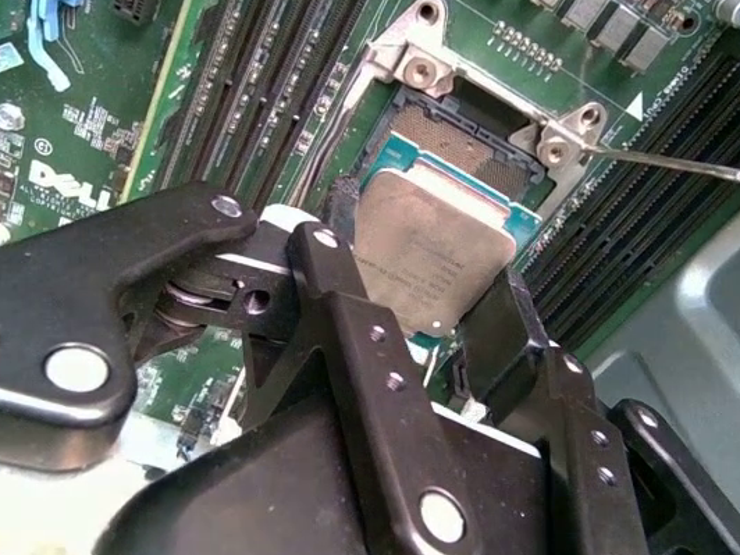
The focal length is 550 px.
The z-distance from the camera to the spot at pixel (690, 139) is 15.9 cm.
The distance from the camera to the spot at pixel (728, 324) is 16.9 cm.
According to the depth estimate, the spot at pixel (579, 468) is 8.2 cm from the camera.
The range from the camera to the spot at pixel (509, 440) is 9.2 cm.
